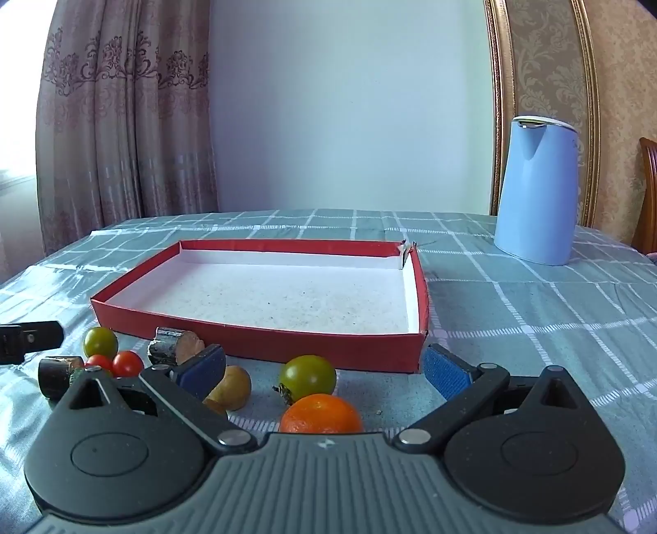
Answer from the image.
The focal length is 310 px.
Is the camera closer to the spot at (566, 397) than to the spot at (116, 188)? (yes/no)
yes

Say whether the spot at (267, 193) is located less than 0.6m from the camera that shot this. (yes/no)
no

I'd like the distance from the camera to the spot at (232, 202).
around 1.400m

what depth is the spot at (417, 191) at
around 1.081m

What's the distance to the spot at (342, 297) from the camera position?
around 0.316m

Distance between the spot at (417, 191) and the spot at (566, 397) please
around 1.108m

